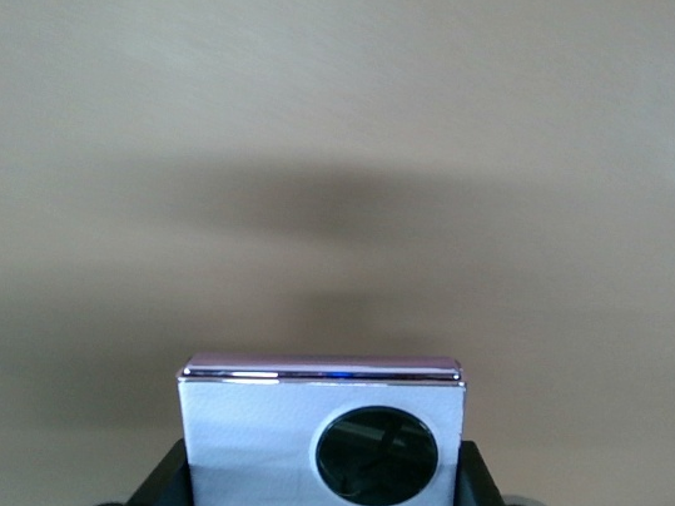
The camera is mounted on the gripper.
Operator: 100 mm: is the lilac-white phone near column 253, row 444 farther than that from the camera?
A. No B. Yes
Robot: B
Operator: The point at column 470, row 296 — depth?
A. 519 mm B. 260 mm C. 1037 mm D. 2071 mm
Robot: B
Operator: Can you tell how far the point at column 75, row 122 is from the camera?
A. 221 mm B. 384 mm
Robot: A
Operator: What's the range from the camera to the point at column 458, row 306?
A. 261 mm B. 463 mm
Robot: A
